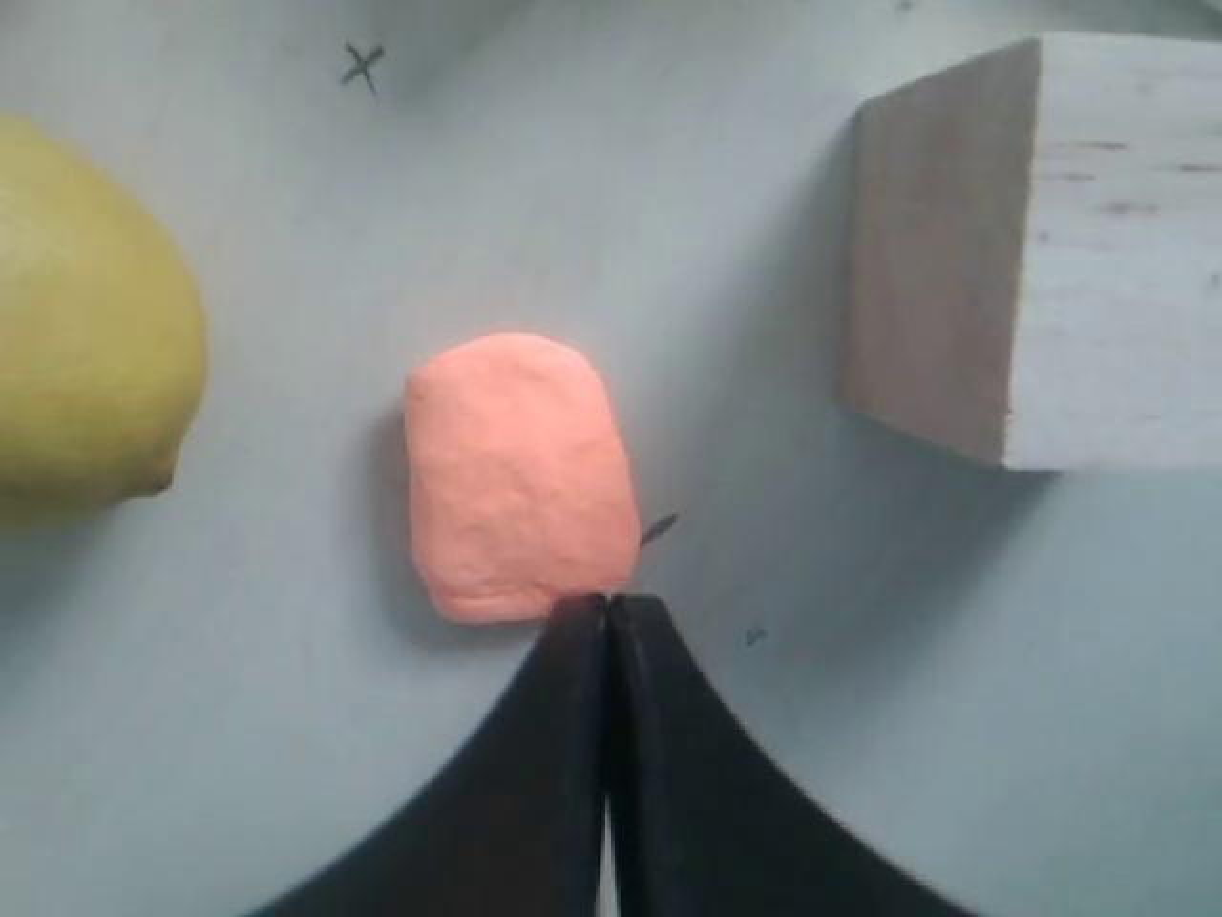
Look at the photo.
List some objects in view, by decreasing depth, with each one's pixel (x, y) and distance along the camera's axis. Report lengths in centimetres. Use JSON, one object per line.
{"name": "pink block", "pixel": [522, 493], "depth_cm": 17.3}
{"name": "white wooden block", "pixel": [1037, 251], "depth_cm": 13.3}
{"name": "yellow lemon", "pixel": [104, 327], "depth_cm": 12.9}

